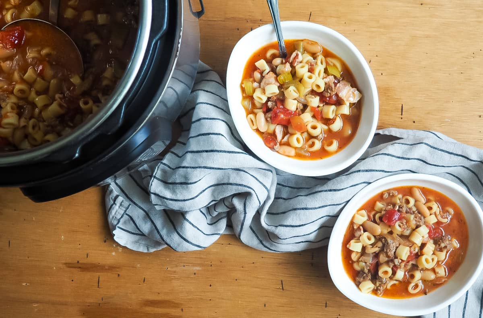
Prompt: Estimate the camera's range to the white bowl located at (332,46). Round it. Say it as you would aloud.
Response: Fifty-four centimetres.

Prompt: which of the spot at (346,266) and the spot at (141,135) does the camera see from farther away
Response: The spot at (346,266).

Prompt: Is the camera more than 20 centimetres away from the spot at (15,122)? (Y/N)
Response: Y.

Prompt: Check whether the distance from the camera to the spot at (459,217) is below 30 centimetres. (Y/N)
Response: N.

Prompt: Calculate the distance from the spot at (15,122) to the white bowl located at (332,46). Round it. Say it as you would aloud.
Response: Thirty-four centimetres.

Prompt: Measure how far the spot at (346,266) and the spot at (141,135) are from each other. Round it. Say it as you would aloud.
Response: Twenty-seven centimetres.

